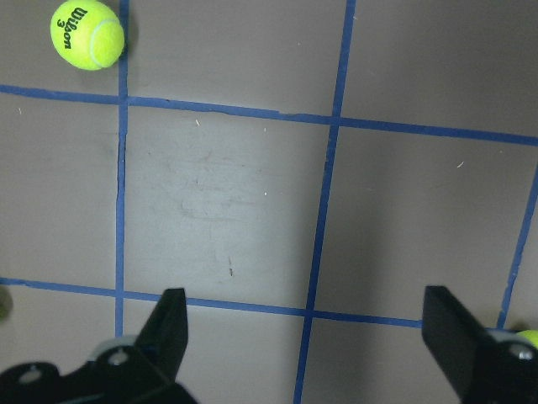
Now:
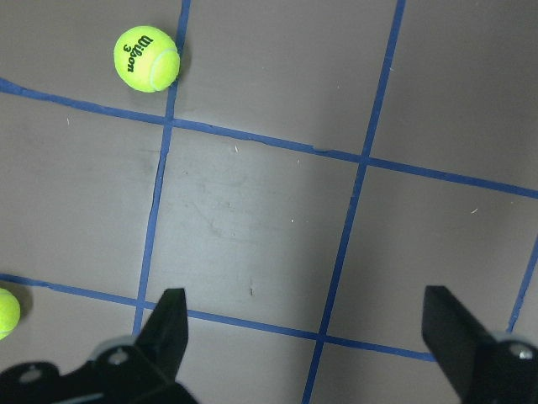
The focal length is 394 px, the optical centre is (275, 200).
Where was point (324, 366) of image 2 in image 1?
[316, 342]
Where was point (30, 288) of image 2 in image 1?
[8, 287]
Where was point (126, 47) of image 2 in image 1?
[60, 22]
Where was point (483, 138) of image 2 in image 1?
[464, 84]
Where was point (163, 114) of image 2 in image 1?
[116, 93]
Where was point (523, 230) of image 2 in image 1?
[516, 181]
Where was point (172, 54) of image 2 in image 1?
[112, 25]
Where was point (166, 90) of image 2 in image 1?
[116, 66]
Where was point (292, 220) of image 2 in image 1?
[265, 193]
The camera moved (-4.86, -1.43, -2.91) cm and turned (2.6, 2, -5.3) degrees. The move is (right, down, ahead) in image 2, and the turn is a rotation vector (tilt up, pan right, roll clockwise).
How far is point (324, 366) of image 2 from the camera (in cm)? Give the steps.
Same point in image 1: (316, 342)
Lens distortion: small
With the camera's turn undone = (316, 342) rotated by (-2.6, -2, 5.3) degrees = (288, 365)
Parallax in x = 288 - 324 = -36 px
Pixels from centre = 288 - 275 = 13 px
Depth = (focal length * move right - pixels from centre * move ahead) / parallax = (394 * (-4.86) - 13 * (-2.91)) / (-36) = (-1914.84 - (-37.83)) / (-36) = -1877.01 / (-36) = 52.1 cm
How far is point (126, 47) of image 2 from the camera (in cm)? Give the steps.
Same point in image 1: (60, 22)
Lens distortion: small
With the camera's turn undone = (60, 22) rotated by (-2.6, -2, 5.3) degrees = (63, 20)
Parallax in x = 63 - 126 = -63 px
Pixels from centre = 63 - 275 = -212 px
Depth = (focal length * move right - pixels from centre * move ahead) / parallax = (394 * (-4.86) - (-212) * (-2.91)) / (-63) = (-1914.84 - 616.92) / (-63) = -2531.76 / (-63) = 40.2 cm
